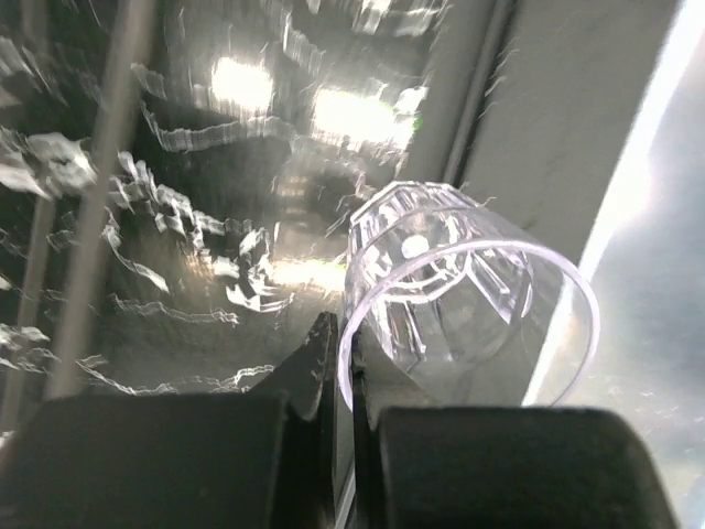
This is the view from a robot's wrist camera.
[request] I want to know how far the spot at (234, 385) is from the camera. Reply in plain English.
[reply] Somewhere near 10.7 inches.
[request] Who's closer to the camera, the spot at (229, 358) or the spot at (118, 78)? Reply in plain English.
[reply] The spot at (118, 78) is nearer.
[request] How much distance separates the camera from the spot at (64, 337)? Reply in plain English.
[reply] 9.1 inches from the camera.
[request] How far does the camera sit from the spot at (261, 289)? Reply in plain English.
[reply] Somewhere near 10.1 inches.
[request] How far from the spot at (510, 29) is the spot at (261, 289)? Reply in plain English.
[reply] 8.4 inches
[request] Q: distance between the spot at (64, 337) and the spot at (229, 358)? Reply in plain English.
[reply] Just about 3.5 inches.
[request] Measure the straight-line distance from the spot at (267, 310) to the spot at (234, 385). Reply in plain English.
[reply] Best guess: 2.1 inches.
